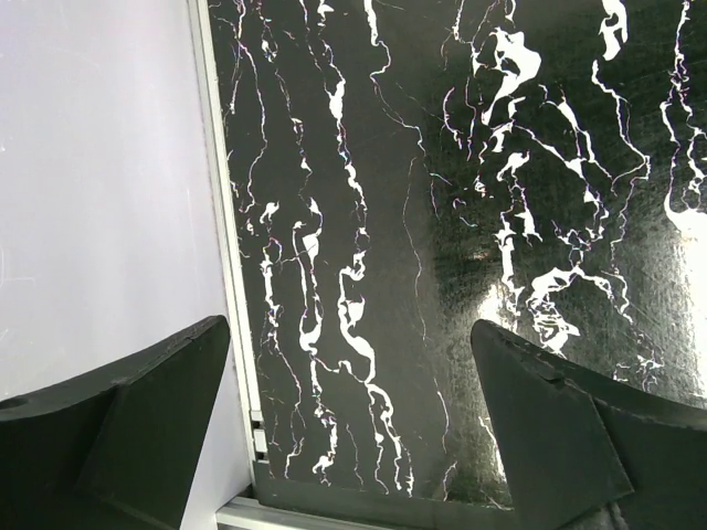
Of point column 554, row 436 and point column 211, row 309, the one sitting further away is point column 211, row 309.
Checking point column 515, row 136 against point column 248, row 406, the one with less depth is point column 515, row 136.
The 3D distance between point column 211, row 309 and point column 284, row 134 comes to one hundred eighty-two millimetres.
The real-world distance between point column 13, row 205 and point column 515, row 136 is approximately three hundred twenty-six millimetres.
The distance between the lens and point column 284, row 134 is three hundred forty-three millimetres.
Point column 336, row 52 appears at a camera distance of three hundred eighteen millimetres.
